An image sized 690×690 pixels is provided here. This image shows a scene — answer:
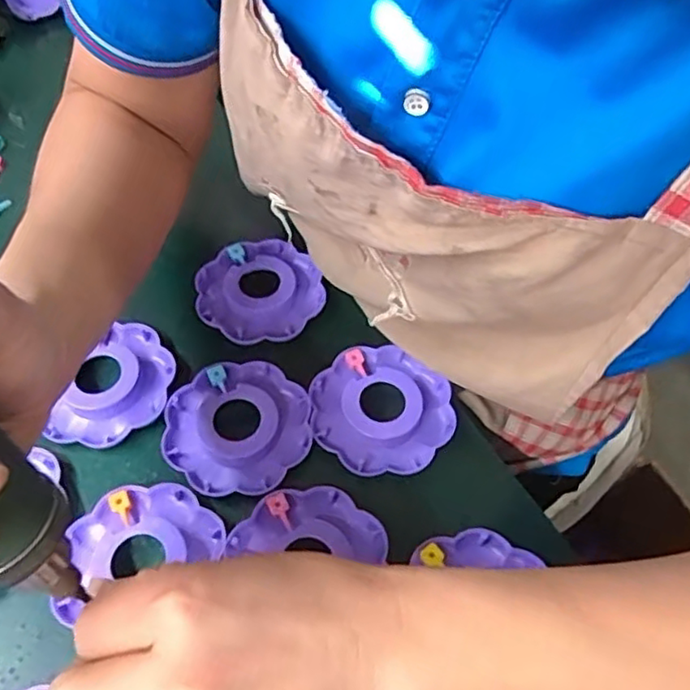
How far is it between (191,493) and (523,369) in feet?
0.626

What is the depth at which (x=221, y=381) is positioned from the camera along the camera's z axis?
391 mm

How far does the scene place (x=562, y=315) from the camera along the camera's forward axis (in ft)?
0.865

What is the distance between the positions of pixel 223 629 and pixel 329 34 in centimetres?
21.7

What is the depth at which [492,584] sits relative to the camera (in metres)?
0.244

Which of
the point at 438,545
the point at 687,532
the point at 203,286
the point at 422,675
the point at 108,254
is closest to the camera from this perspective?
the point at 422,675

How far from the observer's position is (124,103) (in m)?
0.356

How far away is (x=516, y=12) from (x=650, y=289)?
11.1 cm

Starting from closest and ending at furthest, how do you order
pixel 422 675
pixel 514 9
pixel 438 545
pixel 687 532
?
pixel 514 9
pixel 422 675
pixel 438 545
pixel 687 532

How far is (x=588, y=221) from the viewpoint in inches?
8.66

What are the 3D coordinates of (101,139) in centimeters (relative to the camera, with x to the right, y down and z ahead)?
(-12.9, -10.9, 33.5)

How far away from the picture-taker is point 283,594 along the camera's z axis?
0.225 meters

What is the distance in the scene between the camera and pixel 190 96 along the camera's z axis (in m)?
0.379

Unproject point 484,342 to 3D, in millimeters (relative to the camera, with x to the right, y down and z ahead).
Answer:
(74, -2, 337)

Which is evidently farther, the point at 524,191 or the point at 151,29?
the point at 151,29

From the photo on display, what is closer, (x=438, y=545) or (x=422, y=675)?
(x=422, y=675)

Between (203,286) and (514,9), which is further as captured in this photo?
(203,286)

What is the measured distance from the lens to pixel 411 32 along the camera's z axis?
22.6cm

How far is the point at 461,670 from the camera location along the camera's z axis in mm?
233

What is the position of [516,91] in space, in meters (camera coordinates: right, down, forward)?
(0.060, -0.089, 0.223)

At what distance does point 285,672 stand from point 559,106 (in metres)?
0.215

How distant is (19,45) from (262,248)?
39.3 cm

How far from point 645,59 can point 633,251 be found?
0.063 metres
